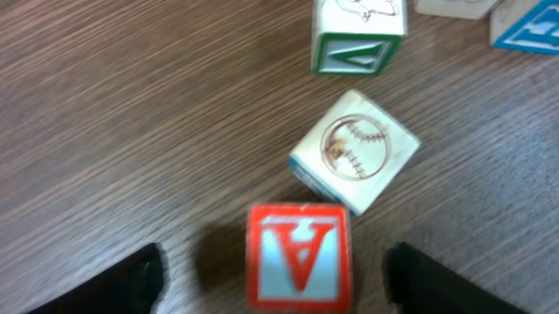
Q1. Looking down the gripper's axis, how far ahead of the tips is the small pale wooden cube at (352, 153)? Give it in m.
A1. 0.013

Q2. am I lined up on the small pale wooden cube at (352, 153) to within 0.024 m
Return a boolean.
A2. false

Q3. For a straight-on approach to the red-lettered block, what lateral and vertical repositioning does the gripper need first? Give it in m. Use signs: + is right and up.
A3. +0.006, +0.013

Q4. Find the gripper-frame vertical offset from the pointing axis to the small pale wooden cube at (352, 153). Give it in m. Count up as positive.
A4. +0.033

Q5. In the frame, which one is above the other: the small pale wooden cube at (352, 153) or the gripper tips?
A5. the small pale wooden cube at (352, 153)

